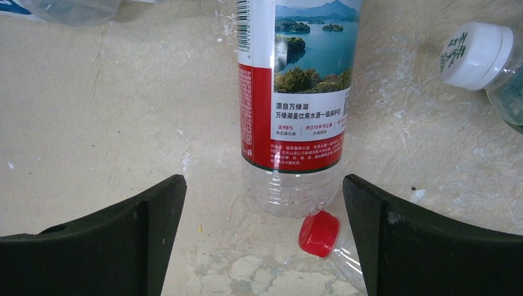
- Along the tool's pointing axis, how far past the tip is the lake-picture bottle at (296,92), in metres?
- I'd say 0.019m.
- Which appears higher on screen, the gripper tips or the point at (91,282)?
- In the image, the gripper tips appear higher than the point at (91,282).
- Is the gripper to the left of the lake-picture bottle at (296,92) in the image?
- yes
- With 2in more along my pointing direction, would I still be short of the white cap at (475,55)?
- no
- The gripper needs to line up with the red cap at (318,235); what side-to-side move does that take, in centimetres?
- About 3.7cm to the right.
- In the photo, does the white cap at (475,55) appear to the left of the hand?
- no
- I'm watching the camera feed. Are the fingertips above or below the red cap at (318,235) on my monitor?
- In the picture, the fingertips are above the red cap at (318,235).
